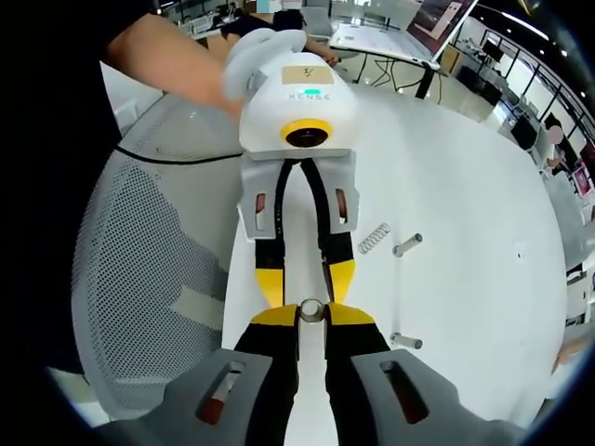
Which is nearer to the camera, would you say: pixel (411, 193) or pixel (429, 314)?
A: pixel (411, 193)
B: pixel (429, 314)
B: pixel (429, 314)
Find the distance between pixel (310, 255) and the camera.
A: 2.8 inches
B: 9.7 inches
C: 4.2 inches
D: 6.4 inches
B: 9.7 inches
Camera-to-pixel (333, 306) range?
A: 2.9 inches
B: 4.2 inches
B: 4.2 inches
Is it more than 20 inches from the camera to pixel (457, 201)?
A: No
B: Yes
A: No
Is it the case that pixel (356, 110) is closer to the camera than pixel (191, 268)?
A: No
B: Yes
B: Yes
